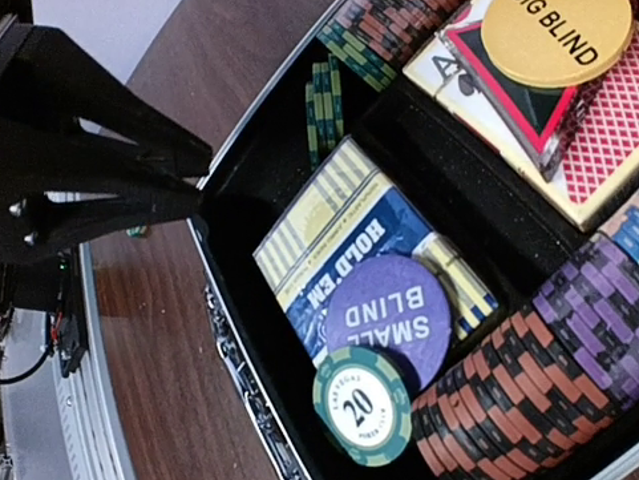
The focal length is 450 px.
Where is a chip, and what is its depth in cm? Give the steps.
Pixel: (360, 392)
Opposite edges: (329, 353), (401, 452)
Size in pixels = sqrt((401 - 329)**2 + (452 - 353)**2) = 122 px
Physical size ~ 3.9 cm
Depth = focal length * physical size / size in pixels = 450 * 3.9 / 122 = 14.4 cm
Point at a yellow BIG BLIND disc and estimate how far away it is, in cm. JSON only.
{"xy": [551, 37], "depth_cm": 10.7}
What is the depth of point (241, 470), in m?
0.215
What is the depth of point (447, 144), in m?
0.163
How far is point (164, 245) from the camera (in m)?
0.288
